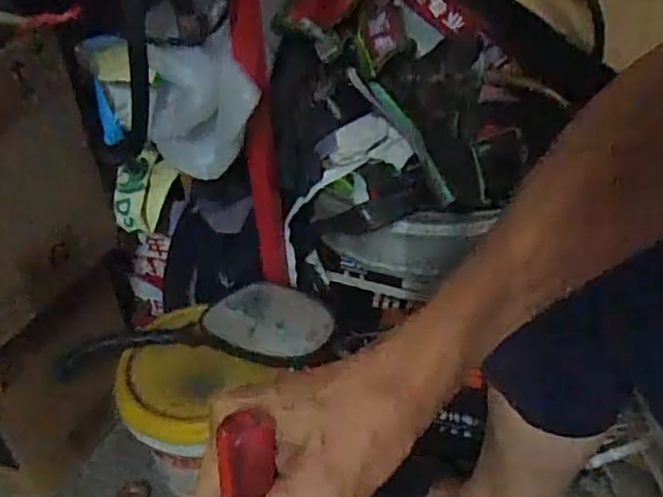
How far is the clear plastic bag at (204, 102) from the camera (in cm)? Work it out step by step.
Opposite edges: (219, 29), (218, 178)
Real size ≈ 12.7 cm
Size in the image = √((219 - 218)² + (178 - 29)²) = 149 px
Focal length ≈ 650 px
Depth = focal length × real size / size in the image = 650 × 12.7 / 149 = 55.4 cm
